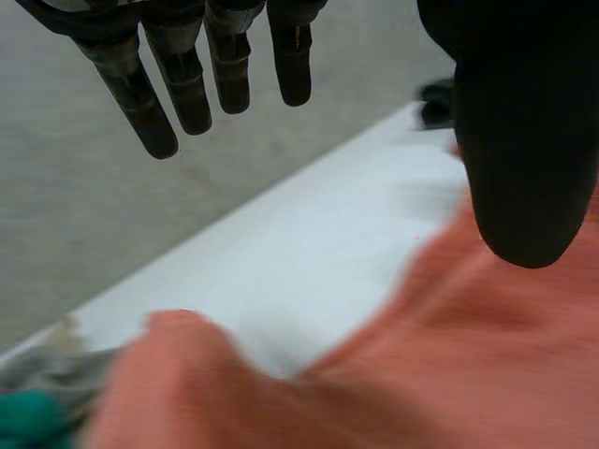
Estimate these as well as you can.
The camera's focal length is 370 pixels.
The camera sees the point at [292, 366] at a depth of 30.1 cm.
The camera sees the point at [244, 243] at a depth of 57.5 cm.
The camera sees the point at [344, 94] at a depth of 86.4 cm.
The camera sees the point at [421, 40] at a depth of 95.7 cm.
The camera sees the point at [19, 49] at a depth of 55.2 cm.
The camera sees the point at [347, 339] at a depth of 29.8 cm.
